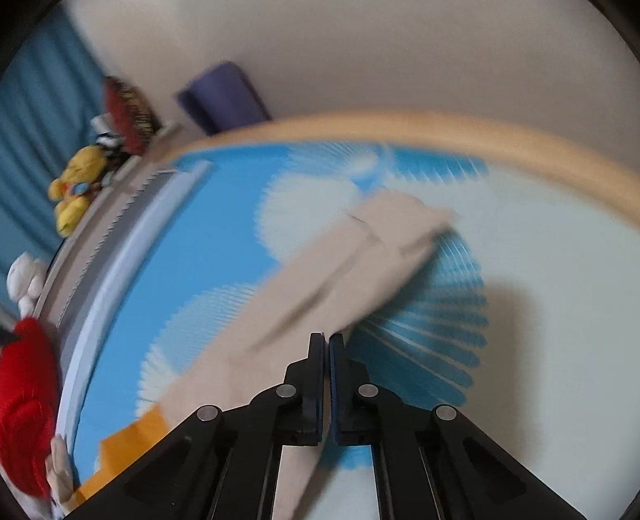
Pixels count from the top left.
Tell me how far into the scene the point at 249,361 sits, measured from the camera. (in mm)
183

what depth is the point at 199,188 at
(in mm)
484

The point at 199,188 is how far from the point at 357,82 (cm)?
49.4

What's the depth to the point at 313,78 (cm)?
61.3

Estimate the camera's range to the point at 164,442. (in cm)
4.8

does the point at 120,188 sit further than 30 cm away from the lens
Yes.

